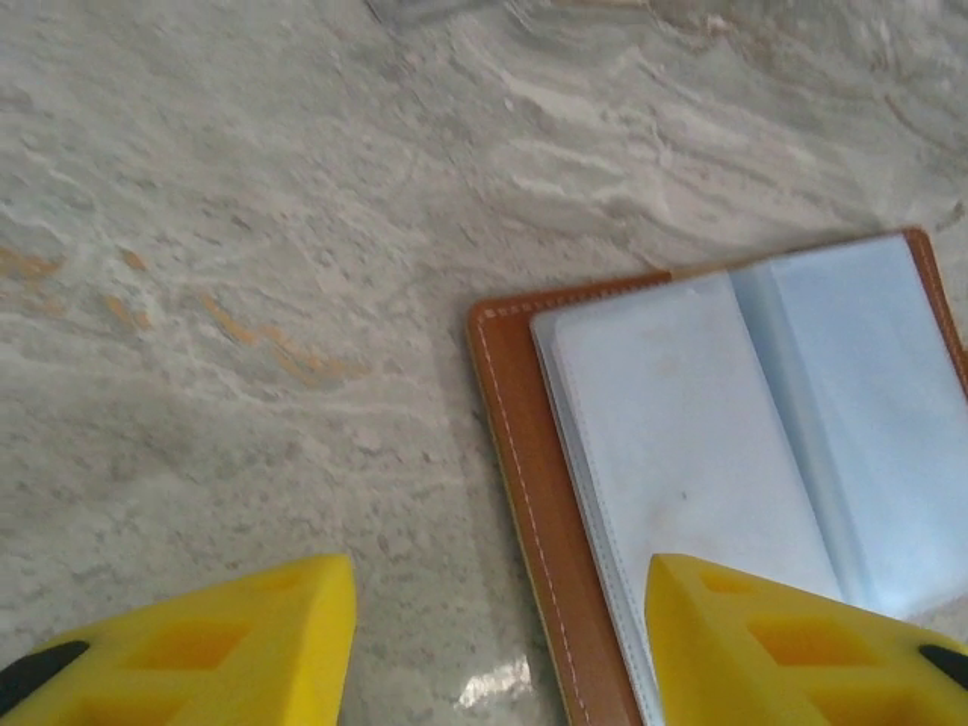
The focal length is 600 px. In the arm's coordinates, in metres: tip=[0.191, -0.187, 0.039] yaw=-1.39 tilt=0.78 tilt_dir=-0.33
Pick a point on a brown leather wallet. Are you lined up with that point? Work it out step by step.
Brown leather wallet: pixel (590, 666)
Where the gripper would land if lowered vertically: (440, 568)
Offset right in the picture ≈ 0.029 m
Offset up in the picture ≈ -0.020 m
Picture right, in the arm's axes = (cos(yaw), sin(yaw)) = (cos(-1.39), sin(-1.39)) = (0.180, -0.984)
Picture up, in the arm's axes = (-sin(yaw), cos(yaw)) = (0.984, 0.180)
Move = offset right * picture right + offset up * picture up = 0.029 * (0.180, -0.984) + (-0.020) * (0.984, 0.180) = (-0.014, -0.032) m
Goal = tip + move = (0.191, -0.187) + (-0.014, -0.032) = (0.177, -0.219) m
Length of the move = sqrt((-0.014)^2 + (-0.032)^2) = 0.035 m
Lined up (within 0.02 m)? 0.035 >= 0.02, so no
